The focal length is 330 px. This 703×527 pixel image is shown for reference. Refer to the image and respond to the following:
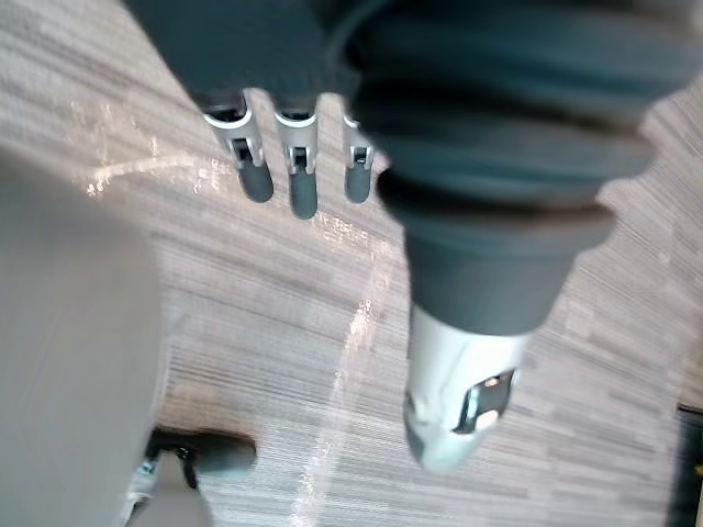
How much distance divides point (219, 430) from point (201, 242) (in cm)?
30.2

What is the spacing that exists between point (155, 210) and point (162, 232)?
3.3 cm

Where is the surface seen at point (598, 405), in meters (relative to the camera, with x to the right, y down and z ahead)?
(0.646, 0.361, 0.902)

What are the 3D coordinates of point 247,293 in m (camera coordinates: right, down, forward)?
(-0.185, 0.035, 0.549)

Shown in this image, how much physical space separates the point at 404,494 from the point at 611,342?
0.72m

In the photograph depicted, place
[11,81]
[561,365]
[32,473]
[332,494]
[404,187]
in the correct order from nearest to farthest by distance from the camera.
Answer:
1. [404,187]
2. [32,473]
3. [11,81]
4. [332,494]
5. [561,365]

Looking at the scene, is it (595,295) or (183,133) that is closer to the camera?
(183,133)

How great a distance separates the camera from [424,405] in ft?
0.29

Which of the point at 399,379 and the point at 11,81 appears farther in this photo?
the point at 399,379

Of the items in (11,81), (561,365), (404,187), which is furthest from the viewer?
(561,365)

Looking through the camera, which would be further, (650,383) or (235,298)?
(650,383)

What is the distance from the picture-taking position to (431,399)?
8.7 centimetres

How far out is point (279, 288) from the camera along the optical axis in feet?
1.87

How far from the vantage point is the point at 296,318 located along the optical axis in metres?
0.58

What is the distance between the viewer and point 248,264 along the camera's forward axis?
55.0cm

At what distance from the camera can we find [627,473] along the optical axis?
94.5cm

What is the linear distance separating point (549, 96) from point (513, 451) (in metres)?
0.91

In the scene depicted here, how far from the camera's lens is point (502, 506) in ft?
2.49

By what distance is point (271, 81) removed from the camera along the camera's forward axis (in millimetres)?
77

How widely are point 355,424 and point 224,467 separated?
0.23 m

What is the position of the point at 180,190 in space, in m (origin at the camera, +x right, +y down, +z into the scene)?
(-0.273, -0.125, 0.509)

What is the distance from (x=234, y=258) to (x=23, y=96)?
336mm

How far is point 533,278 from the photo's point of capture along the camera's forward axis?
66 mm
